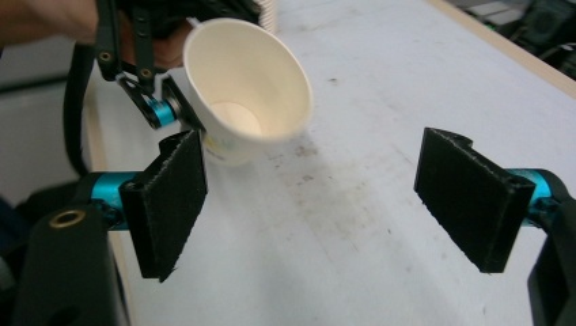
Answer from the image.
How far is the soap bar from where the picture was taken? I can't spot any soap bar.
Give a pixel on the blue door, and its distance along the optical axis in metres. There isn't a blue door in this view.
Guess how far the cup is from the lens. approximately 0.222m
